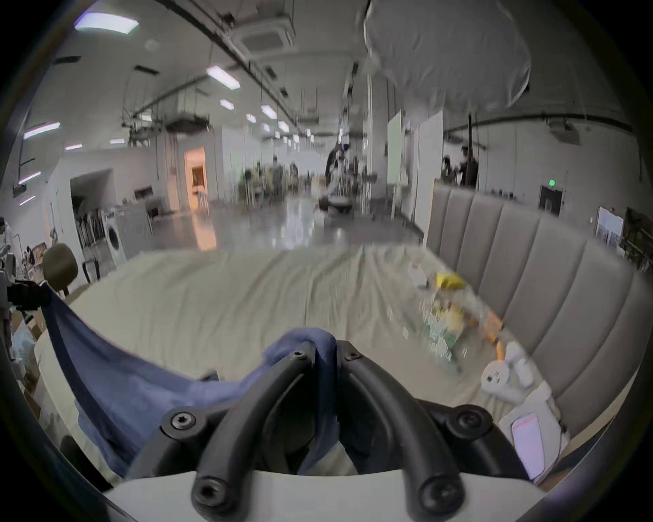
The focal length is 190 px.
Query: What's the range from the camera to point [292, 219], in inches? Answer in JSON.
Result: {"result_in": 146.2}
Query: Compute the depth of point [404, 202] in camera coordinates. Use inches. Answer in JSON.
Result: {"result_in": 143.6}
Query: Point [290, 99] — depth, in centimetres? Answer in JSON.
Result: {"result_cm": 544.4}
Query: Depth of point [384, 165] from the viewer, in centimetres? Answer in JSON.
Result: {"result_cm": 492.1}
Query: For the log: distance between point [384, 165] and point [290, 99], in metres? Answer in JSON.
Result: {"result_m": 4.494}
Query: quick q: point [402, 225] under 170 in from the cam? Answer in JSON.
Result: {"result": true}
